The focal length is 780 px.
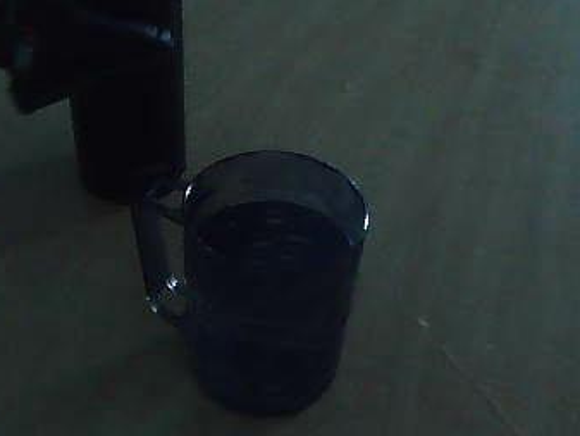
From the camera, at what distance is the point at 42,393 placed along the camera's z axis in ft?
1.20

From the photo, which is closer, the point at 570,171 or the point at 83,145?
the point at 83,145

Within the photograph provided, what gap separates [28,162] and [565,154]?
35.0 centimetres

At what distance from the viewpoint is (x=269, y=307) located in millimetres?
315

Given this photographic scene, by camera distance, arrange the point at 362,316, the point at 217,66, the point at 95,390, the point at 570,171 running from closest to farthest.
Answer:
the point at 95,390
the point at 362,316
the point at 570,171
the point at 217,66

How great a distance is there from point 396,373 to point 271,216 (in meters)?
0.10

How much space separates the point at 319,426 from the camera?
36.1 centimetres

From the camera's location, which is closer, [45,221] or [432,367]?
[432,367]

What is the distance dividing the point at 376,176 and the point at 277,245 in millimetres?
164

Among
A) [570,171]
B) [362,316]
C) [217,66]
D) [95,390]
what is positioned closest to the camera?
[95,390]

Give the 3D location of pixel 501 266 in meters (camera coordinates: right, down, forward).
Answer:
(0.119, 0.027, 0.445)

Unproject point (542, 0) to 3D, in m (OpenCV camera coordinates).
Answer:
(0.219, -0.188, 0.689)

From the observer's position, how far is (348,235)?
1.106ft

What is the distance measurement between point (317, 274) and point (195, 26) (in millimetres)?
381

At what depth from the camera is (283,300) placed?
31.3 centimetres

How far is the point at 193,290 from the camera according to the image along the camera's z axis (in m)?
0.33

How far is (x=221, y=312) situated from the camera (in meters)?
0.33

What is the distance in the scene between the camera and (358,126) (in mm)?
539

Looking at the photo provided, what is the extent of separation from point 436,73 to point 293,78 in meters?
0.11

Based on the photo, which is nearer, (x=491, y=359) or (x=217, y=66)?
(x=491, y=359)

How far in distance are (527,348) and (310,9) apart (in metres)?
0.37

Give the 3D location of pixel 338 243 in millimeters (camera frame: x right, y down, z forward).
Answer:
(21, 11, 341)

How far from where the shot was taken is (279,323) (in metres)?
0.32
